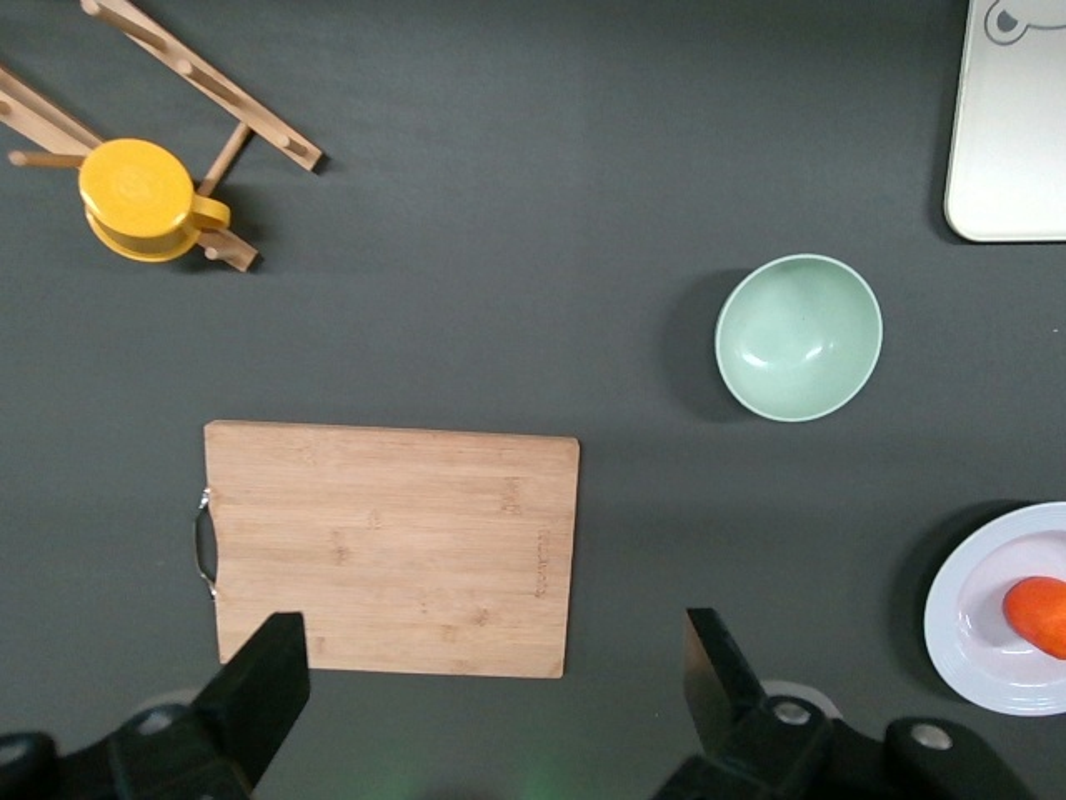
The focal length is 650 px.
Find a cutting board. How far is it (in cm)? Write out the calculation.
Pixel: (420, 545)
Opposite edges: (216, 541), (571, 559)
Size in the image = sqrt((571 - 216)^2 + (559 - 541)^2) = 355 px
True size: about 32.7 cm
Distance = focal length * true size / size in the image = 650 * 32.7 / 355 = 59.9 cm
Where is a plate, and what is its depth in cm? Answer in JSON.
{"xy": [986, 662], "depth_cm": 62.5}
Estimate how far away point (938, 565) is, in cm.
61.9
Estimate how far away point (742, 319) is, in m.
0.55
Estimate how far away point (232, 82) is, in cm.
51.6
